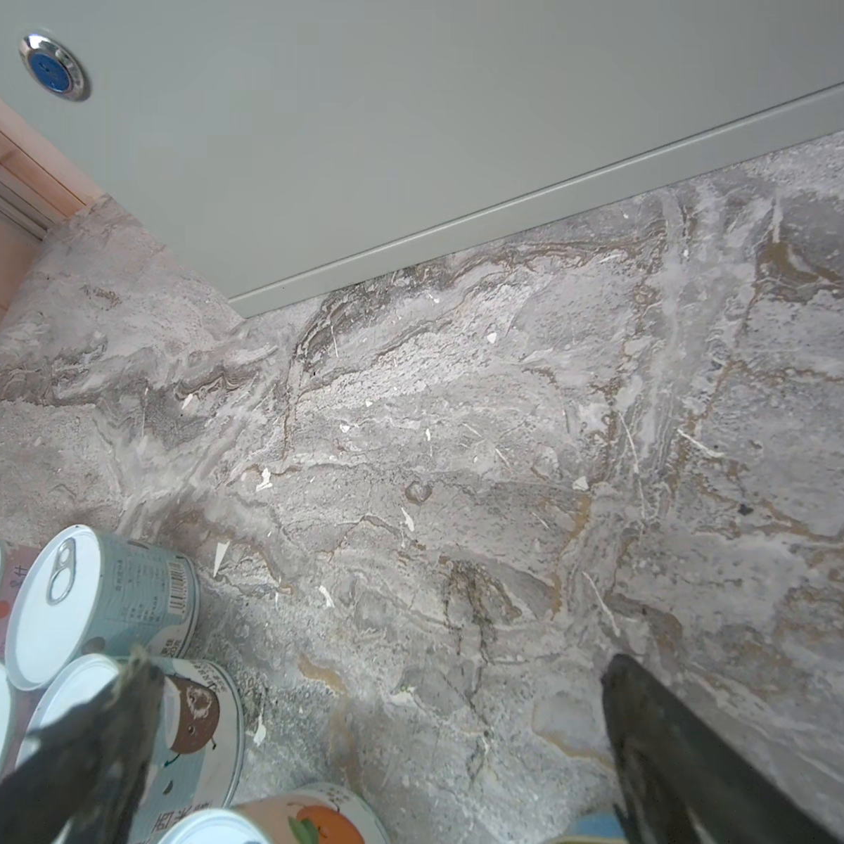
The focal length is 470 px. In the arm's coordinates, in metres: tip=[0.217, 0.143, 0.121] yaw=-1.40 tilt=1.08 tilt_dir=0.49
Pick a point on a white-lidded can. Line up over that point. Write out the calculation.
White-lidded can: at (200, 733)
Going straight down, the gripper lands at: (523, 691)
Offset right in the picture: about -0.136 m
Offset up in the picture: about -0.013 m
Picture right, in the arm's axes = (cos(yaw), sin(yaw)) = (cos(-1.40), sin(-1.40)) = (0.170, -0.985)
Picture up, in the arm's axes = (-sin(yaw), cos(yaw)) = (0.985, 0.170)
Move = offset right * picture right + offset up * picture up = -0.136 * (0.170, -0.985) + (-0.013) * (0.985, 0.170) = (-0.036, 0.132) m
New position = tip + move = (0.217, 0.143) + (-0.036, 0.132) = (0.181, 0.275) m
Distance to move = sqrt((-0.036)^2 + 0.132^2) = 0.137 m
Already lined up (within 0.02 m)? 0.137 >= 0.02, so no
